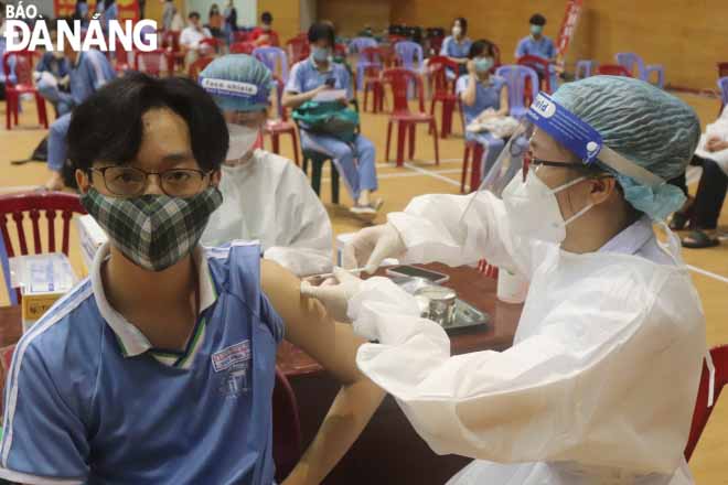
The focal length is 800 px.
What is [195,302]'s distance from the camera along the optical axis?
4.32ft

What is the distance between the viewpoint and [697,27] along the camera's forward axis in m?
11.2

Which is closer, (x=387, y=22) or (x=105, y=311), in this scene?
(x=105, y=311)

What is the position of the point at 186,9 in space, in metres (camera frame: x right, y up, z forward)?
(-3.77, 4.96, 17.03)

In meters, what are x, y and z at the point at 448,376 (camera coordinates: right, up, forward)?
(0.12, -0.19, 1.16)

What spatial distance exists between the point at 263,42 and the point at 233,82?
857 centimetres

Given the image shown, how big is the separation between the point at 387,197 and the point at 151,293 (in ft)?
15.4

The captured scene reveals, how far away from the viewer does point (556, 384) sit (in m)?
1.13

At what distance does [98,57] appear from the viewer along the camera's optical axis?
6211 millimetres

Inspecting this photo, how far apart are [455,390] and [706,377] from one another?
64 cm

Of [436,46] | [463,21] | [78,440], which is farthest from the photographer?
[436,46]

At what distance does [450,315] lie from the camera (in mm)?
1909

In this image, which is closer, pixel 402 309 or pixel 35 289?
pixel 402 309

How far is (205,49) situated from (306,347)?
10446mm

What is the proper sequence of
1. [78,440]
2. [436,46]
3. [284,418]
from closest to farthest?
[78,440] < [284,418] < [436,46]

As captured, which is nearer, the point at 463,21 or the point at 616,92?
the point at 616,92

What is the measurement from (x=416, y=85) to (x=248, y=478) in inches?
381

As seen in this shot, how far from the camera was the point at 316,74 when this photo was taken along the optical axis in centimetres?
553

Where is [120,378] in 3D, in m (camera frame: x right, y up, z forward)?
(-0.37, -0.21, 1.21)

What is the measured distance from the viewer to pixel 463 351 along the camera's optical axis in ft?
5.96

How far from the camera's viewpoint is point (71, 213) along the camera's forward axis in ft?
8.51

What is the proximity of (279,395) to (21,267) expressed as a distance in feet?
2.69

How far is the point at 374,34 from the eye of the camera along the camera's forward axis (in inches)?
634
